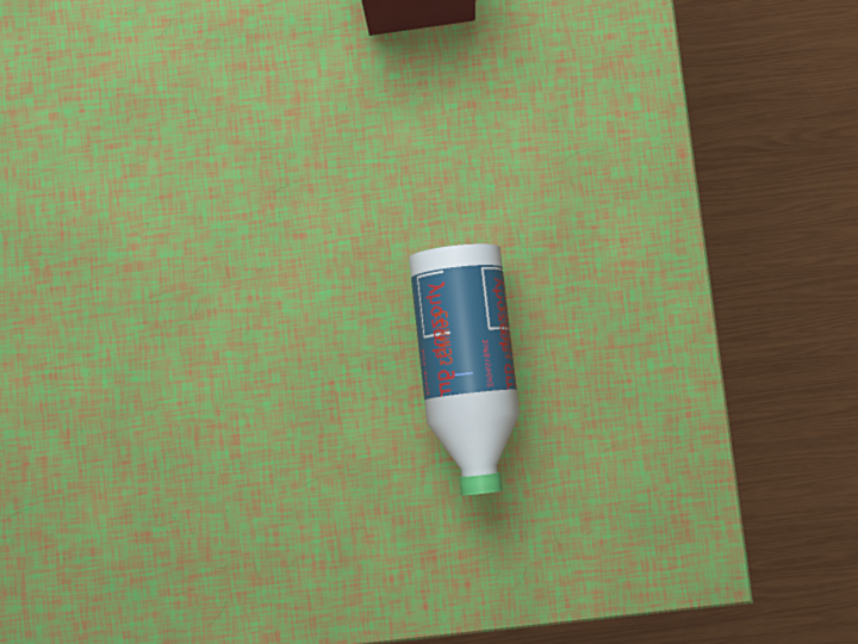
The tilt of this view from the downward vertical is 6 deg.
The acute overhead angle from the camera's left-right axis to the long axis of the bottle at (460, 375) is 84 deg.
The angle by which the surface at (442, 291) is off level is 21 deg.
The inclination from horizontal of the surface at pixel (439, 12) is 90 deg.
